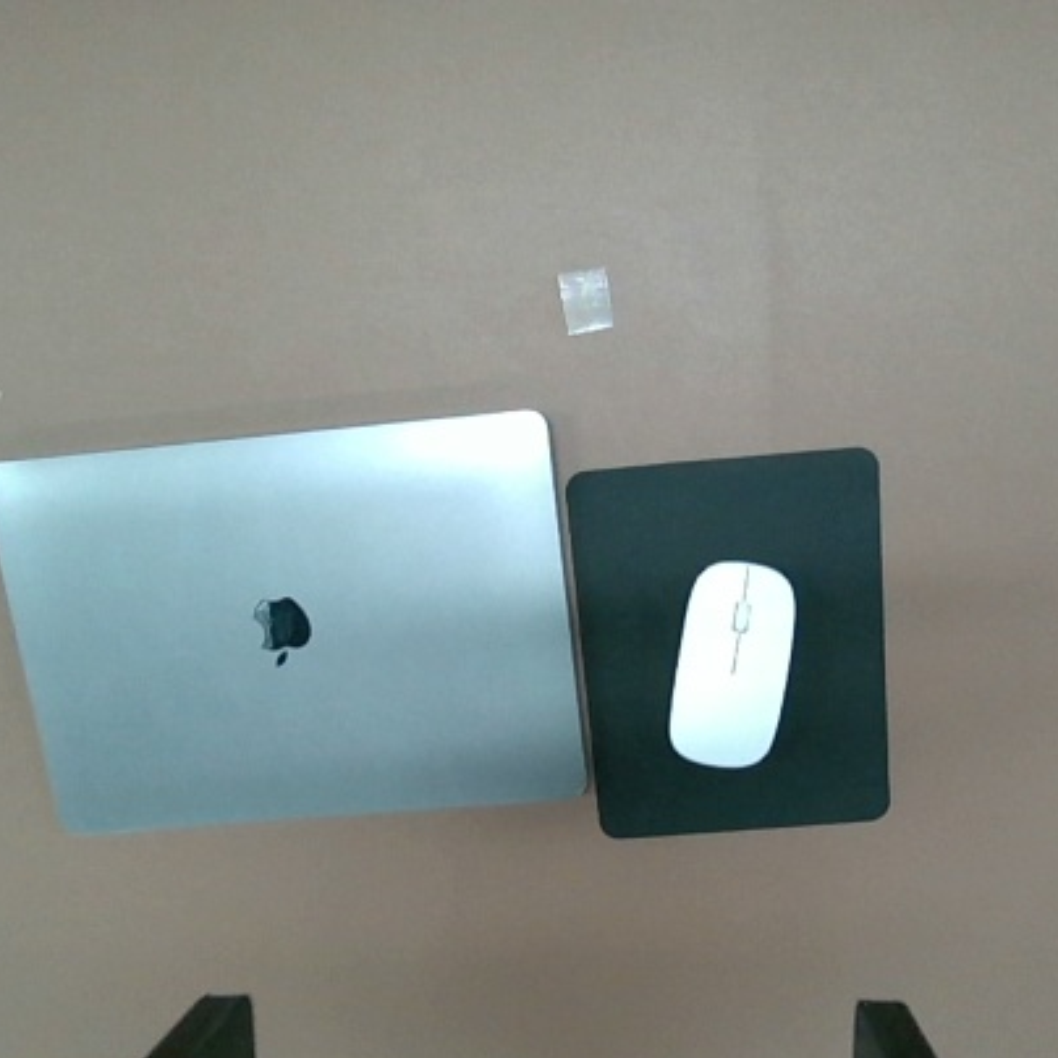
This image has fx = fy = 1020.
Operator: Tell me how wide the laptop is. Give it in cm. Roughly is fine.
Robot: From the image, the width of the laptop is estimated at 21 centimetres.
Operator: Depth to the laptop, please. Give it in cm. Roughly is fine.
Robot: The range from the camera to the laptop is 54 centimetres.
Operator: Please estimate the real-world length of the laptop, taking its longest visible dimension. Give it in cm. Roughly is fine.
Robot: The longest visible dimension of the laptop is 30 centimetres.
